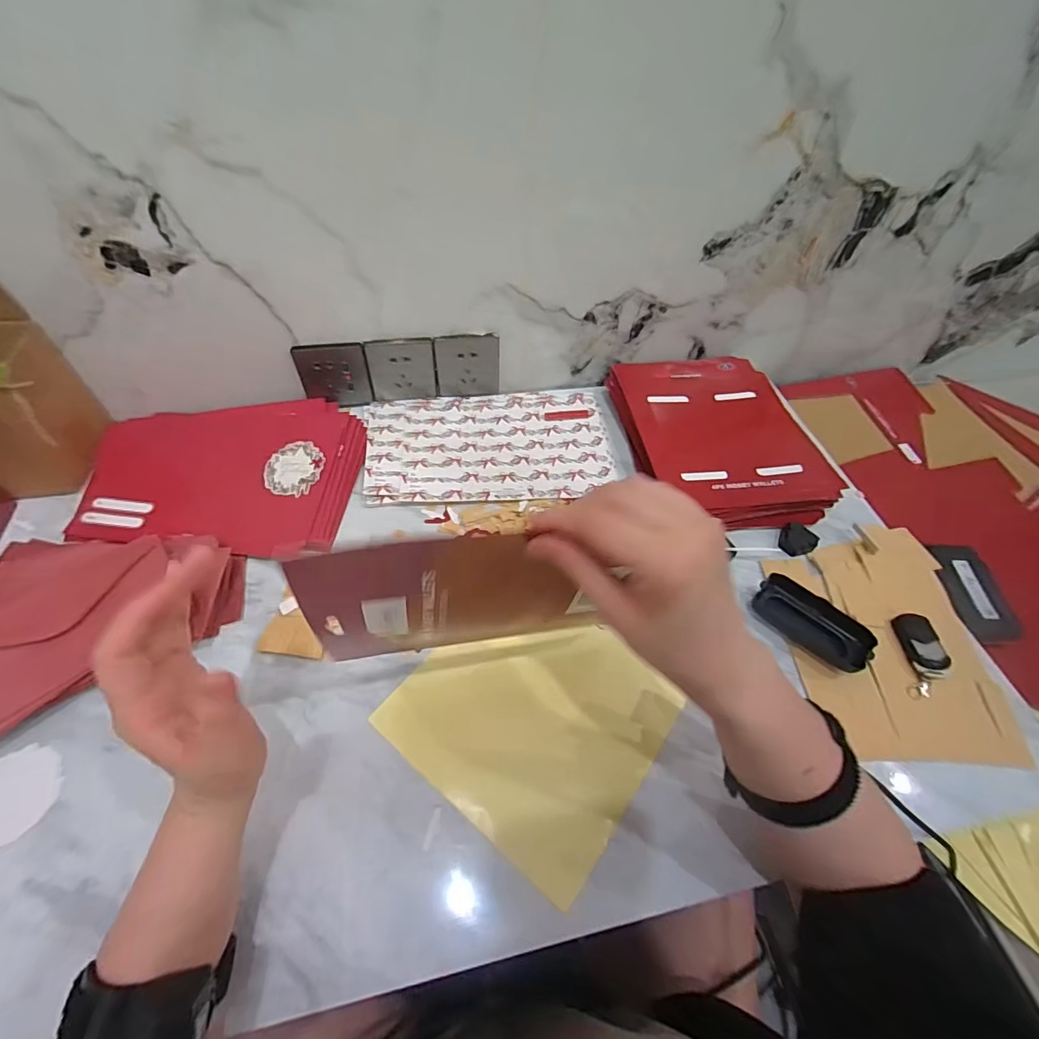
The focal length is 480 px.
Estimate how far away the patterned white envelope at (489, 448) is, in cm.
61.5
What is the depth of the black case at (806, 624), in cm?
48.3
